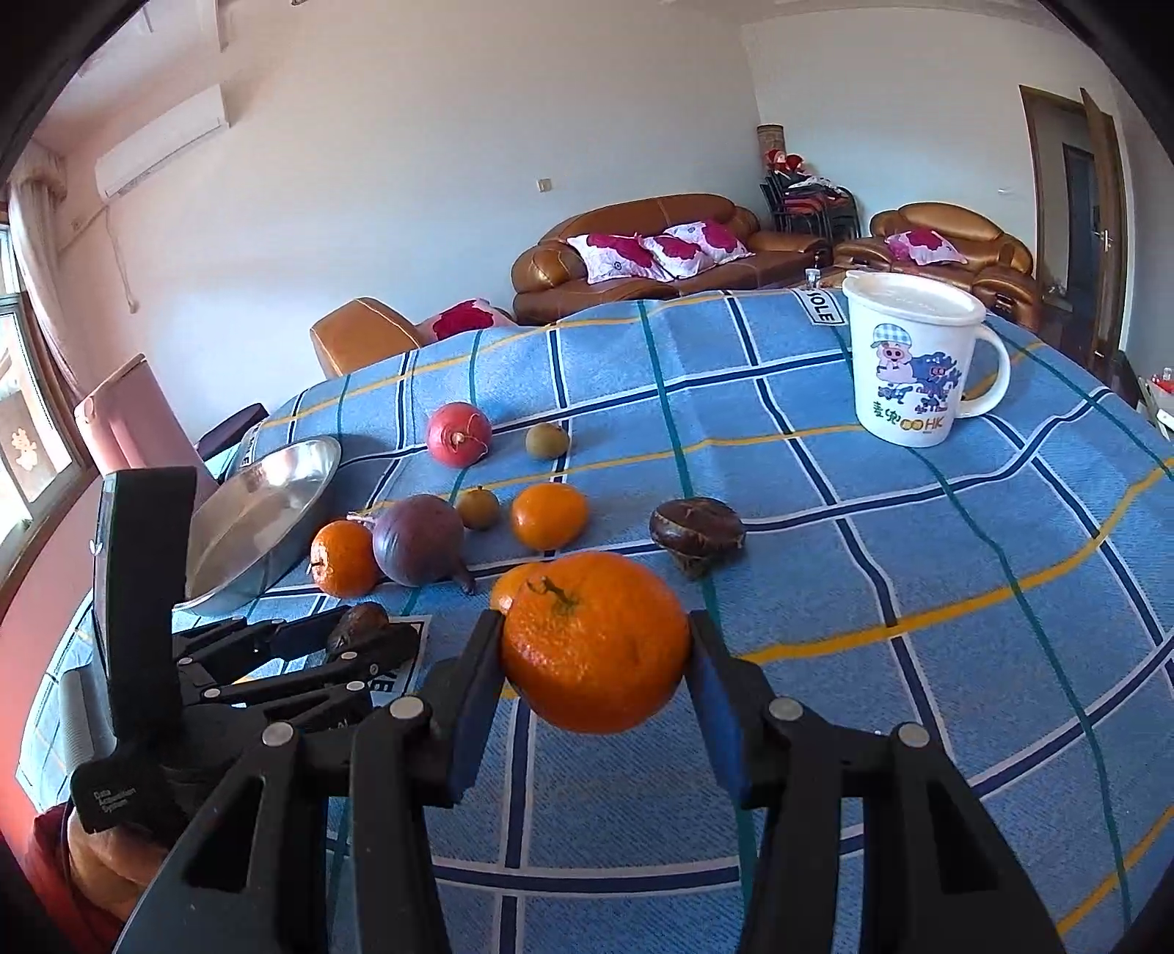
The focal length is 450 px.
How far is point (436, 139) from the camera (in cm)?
181.3
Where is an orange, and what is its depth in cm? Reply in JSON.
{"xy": [594, 643], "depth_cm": 9.5}
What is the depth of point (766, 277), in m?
2.333
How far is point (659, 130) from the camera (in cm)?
247.9
